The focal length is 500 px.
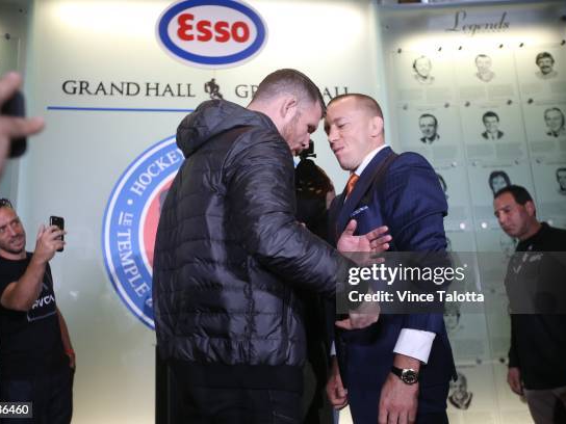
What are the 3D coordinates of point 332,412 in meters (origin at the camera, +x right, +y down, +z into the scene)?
(0.22, 0.89, 2.24)

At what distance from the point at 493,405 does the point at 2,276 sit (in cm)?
291

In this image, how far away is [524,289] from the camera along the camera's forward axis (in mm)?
2895

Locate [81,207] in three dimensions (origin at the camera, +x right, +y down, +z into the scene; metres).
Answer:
(-1.21, -0.03, 3.02)

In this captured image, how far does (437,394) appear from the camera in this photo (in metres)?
1.48

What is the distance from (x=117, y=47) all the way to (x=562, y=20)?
308cm

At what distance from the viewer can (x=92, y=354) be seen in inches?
113

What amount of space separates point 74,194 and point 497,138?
2.78 meters

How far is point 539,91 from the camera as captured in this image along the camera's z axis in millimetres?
3478

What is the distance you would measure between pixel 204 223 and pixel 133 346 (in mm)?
1867

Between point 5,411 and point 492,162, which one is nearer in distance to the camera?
point 5,411

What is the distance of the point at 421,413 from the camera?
146 centimetres

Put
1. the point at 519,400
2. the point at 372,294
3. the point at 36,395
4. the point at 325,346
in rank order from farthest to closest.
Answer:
the point at 519,400 > the point at 36,395 > the point at 325,346 > the point at 372,294

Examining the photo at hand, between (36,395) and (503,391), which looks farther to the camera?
(503,391)

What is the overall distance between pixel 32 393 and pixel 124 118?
5.43ft

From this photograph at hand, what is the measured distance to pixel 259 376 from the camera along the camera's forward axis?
1.27 meters

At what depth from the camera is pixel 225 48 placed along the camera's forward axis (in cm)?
334

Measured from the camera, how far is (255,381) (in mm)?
1268

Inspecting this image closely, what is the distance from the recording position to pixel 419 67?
11.5 feet

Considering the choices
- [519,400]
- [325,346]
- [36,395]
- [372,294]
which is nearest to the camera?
[372,294]

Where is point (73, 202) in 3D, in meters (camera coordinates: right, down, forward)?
(-1.26, -0.06, 3.01)

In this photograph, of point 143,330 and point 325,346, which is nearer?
point 325,346

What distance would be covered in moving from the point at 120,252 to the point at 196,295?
1.84m
